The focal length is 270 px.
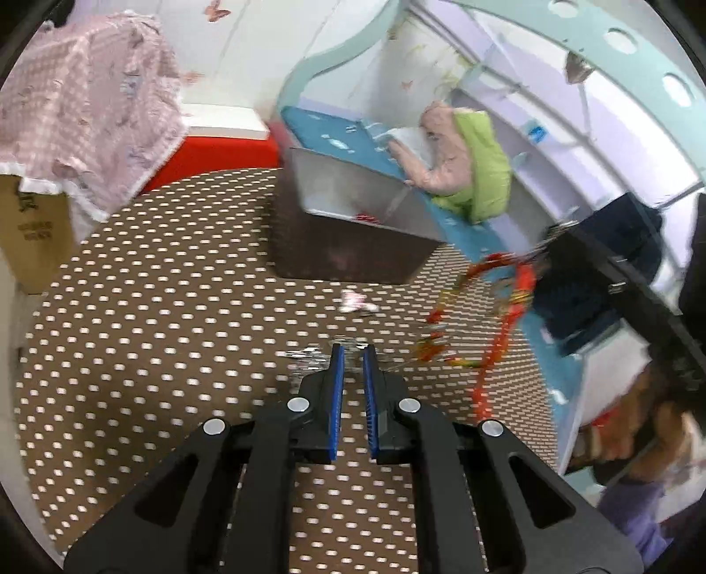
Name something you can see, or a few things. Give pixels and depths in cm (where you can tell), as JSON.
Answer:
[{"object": "checked cloth", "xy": [88, 111]}, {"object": "metal box", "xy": [353, 207], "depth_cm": 29.5}, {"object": "dotted desk", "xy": [154, 309], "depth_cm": 14.3}, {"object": "bed", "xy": [463, 230], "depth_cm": 127.6}]

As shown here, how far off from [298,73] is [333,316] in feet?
4.593

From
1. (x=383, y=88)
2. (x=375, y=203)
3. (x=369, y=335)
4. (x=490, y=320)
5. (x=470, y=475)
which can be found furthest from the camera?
(x=383, y=88)

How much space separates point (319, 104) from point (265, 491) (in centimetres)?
164.0

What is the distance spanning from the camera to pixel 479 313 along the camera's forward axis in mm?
331

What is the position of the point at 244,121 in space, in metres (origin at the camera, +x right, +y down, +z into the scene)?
(-0.492, -0.738, 0.995)

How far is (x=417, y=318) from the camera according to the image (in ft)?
0.865

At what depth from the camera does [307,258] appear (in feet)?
0.662

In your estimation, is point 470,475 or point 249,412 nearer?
point 470,475

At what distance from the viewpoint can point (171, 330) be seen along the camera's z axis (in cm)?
14.3

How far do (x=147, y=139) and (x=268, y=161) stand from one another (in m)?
0.579

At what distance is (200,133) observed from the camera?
2.773 feet

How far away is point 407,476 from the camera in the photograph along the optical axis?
15.6 centimetres

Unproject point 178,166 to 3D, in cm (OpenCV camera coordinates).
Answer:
(-71.4, -48.2, 86.1)

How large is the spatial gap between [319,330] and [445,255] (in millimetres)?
246

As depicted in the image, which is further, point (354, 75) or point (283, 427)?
point (354, 75)

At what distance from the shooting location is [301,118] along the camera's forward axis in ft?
3.834

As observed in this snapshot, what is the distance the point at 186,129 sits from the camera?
78.9cm
